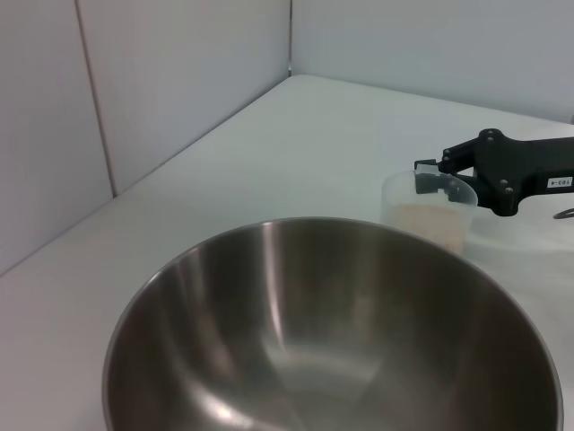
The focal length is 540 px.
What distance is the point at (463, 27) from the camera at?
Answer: 68.0 centimetres
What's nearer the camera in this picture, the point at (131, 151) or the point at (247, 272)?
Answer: The point at (247, 272)
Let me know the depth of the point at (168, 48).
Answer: 55.5 centimetres
